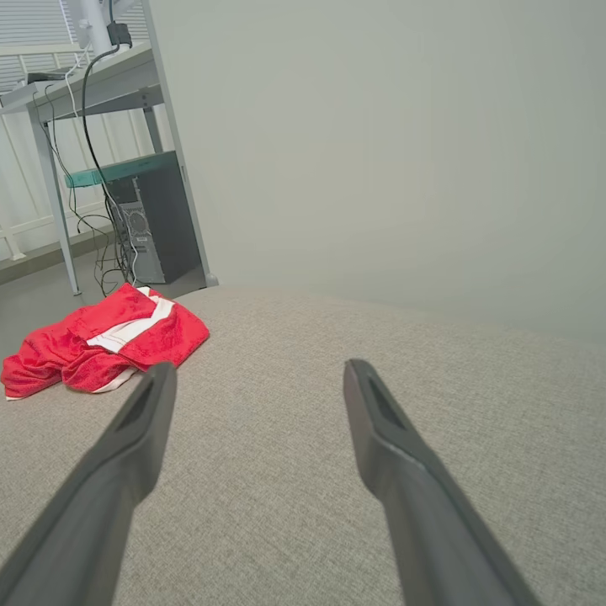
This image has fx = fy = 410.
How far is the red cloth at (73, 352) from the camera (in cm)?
41.8
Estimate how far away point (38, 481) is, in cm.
29.8
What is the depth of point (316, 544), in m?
0.21
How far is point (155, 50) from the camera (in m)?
0.86
